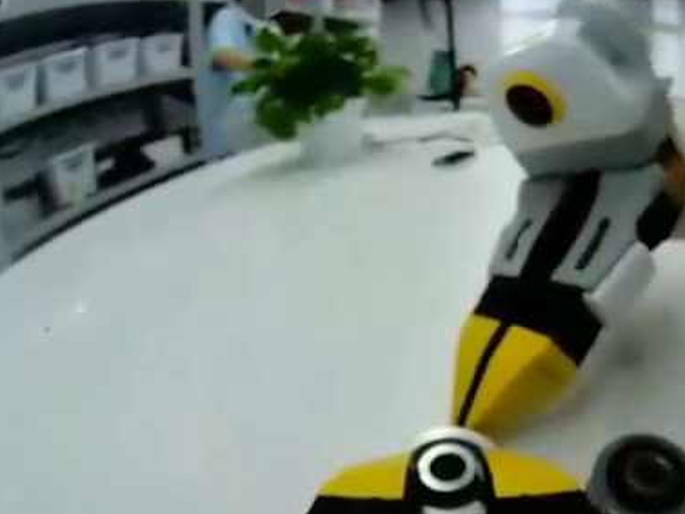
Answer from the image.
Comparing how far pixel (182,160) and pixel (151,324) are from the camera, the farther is pixel (182,160).
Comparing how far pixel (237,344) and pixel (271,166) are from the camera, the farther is pixel (271,166).
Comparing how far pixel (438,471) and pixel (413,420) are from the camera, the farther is pixel (413,420).
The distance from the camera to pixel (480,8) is 415.1 centimetres.
